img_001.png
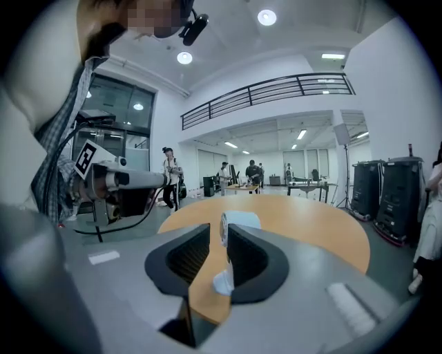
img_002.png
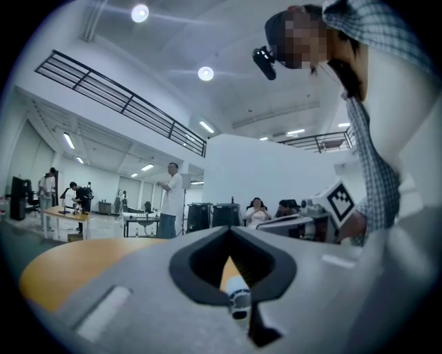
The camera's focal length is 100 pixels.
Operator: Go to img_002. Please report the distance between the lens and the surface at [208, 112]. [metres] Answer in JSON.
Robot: {"estimate_m": 3.83}
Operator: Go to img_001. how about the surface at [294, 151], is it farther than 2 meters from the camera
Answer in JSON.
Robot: {"estimate": true}
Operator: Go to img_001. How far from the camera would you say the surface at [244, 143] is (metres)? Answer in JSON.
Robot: {"estimate_m": 4.49}
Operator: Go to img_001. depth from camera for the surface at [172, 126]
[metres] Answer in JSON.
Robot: {"estimate_m": 3.49}
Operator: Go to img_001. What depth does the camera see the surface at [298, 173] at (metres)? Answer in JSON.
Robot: {"estimate_m": 4.60}
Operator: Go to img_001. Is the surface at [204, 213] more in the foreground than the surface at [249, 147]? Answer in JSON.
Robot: {"estimate": true}
